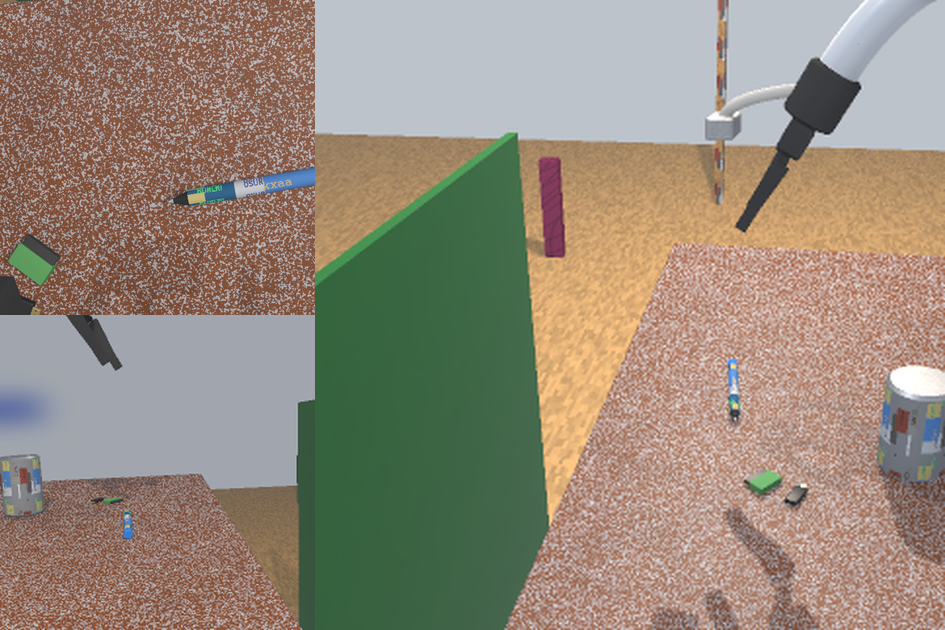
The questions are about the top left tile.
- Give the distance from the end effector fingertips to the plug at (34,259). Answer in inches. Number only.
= 11.7
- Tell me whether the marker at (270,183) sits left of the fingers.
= nope
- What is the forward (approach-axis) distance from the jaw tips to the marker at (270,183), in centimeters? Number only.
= 20.8
